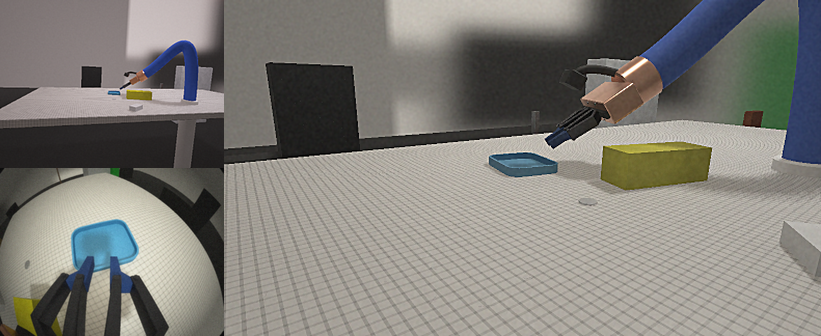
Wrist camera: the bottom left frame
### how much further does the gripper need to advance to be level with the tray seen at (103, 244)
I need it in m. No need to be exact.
Approx. 0.06 meters.

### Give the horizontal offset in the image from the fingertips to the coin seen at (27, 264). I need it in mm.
Approximately 179 millimeters to the left.

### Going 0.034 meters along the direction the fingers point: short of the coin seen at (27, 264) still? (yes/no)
No.

